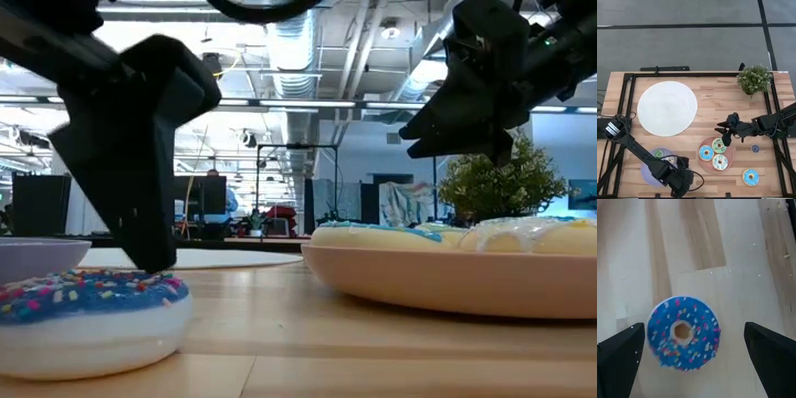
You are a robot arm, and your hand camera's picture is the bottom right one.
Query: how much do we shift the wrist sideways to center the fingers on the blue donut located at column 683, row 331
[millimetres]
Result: 8 mm to the left
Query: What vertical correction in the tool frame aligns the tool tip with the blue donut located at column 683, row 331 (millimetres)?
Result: 4 mm down
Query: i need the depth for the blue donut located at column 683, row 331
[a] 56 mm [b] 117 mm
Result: b
